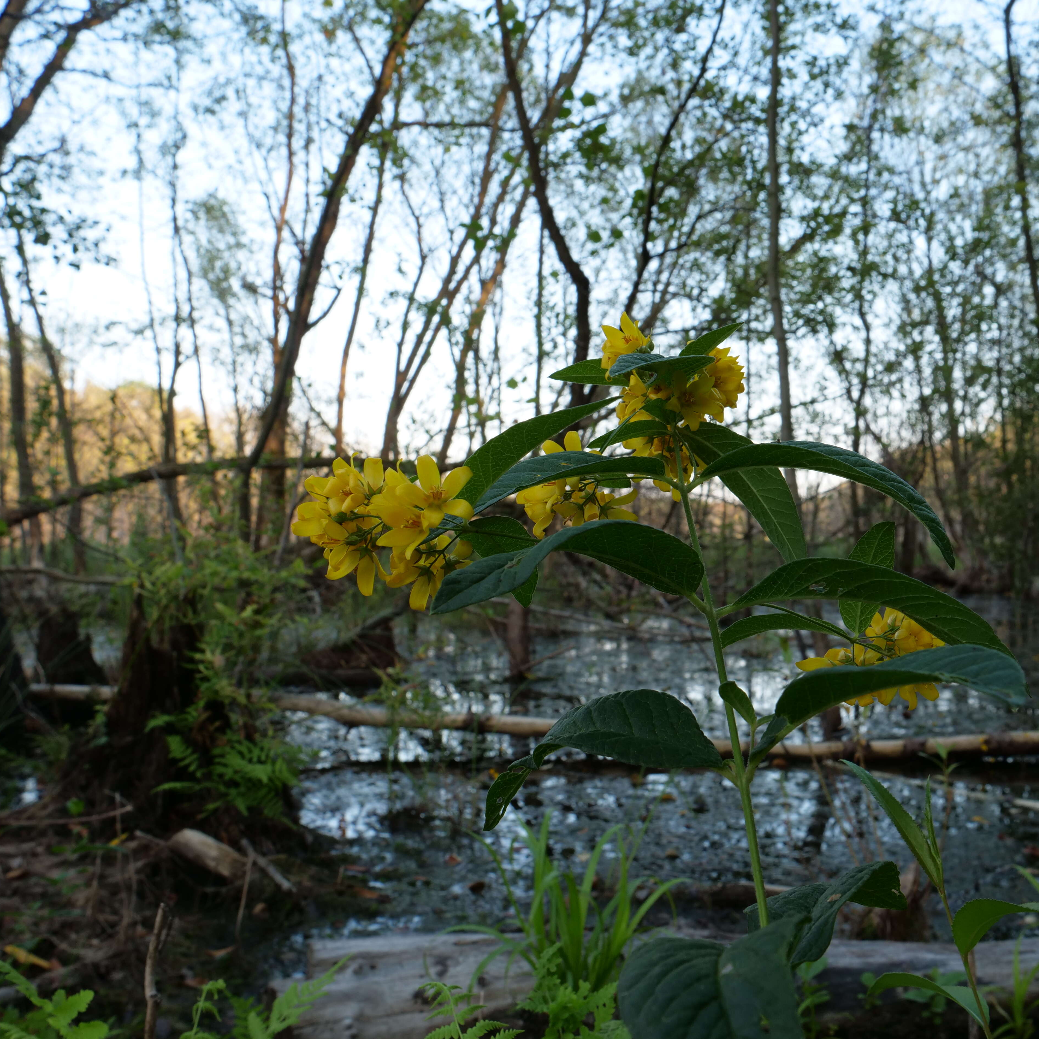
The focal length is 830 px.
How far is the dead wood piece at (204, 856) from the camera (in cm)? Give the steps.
Edge pixels: (174, 834), (245, 873)
Physical size ≈ 27.2 cm
Apparent size = √((245 − 174)² + (873 − 834)²) = 81 px
Distance from the camera = focal length × physical size ÷ apparent size = 830 × 27.2 ÷ 81 = 278.7 cm
